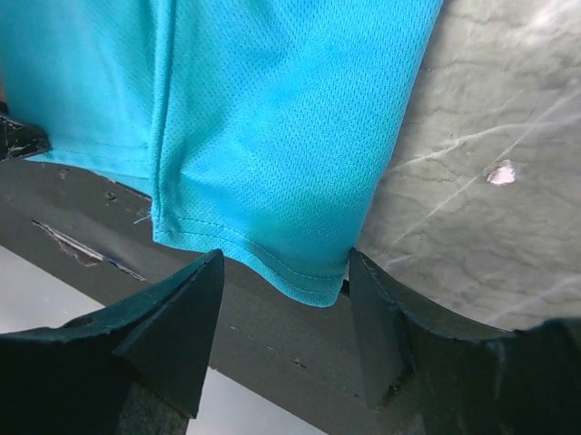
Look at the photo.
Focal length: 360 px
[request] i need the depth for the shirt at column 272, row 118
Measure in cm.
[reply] approximately 12.8 cm
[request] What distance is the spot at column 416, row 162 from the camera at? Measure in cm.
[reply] approximately 13.0 cm
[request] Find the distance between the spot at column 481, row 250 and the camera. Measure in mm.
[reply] approximately 134 mm
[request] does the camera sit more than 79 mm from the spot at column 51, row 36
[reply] yes
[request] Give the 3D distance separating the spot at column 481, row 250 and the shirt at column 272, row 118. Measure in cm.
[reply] approximately 9.3 cm
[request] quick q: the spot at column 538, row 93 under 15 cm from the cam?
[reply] yes
